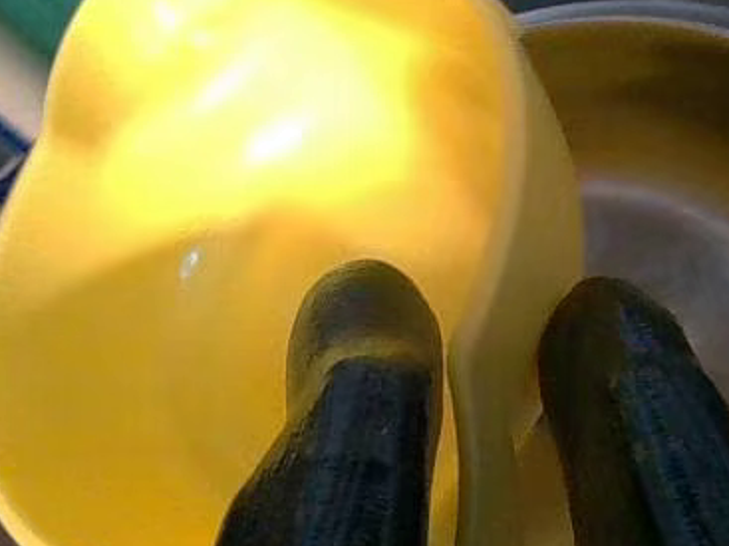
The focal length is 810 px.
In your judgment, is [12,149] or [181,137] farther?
[12,149]

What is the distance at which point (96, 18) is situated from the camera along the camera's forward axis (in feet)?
0.555

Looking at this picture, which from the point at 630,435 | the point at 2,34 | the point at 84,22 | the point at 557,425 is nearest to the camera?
the point at 630,435

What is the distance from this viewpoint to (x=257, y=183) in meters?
0.178

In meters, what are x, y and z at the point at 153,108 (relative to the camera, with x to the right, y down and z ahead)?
(-0.044, -0.035, 0.175)

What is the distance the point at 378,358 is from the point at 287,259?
9.9 centimetres

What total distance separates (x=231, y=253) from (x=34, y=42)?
0.269ft

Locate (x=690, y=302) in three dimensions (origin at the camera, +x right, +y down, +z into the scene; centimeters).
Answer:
(6.2, 0.6, 15.0)

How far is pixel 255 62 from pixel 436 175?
0.045 m

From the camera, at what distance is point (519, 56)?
10.7 centimetres

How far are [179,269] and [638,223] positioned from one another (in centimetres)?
9.8

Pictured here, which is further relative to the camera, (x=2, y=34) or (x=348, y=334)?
(x=2, y=34)

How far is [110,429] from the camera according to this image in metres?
0.162

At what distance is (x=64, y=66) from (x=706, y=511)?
15.5cm

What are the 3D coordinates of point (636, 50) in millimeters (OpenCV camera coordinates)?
(50, -41, 145)

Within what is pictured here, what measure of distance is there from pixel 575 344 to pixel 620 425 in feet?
0.055

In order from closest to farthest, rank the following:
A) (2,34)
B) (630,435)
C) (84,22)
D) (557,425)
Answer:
1. (630,435)
2. (557,425)
3. (84,22)
4. (2,34)

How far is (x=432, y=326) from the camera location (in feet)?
0.297

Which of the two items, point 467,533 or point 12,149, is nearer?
point 467,533

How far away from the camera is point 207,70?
17.1cm

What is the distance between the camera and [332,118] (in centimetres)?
16.8

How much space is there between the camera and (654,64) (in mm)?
145

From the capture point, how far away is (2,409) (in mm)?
152
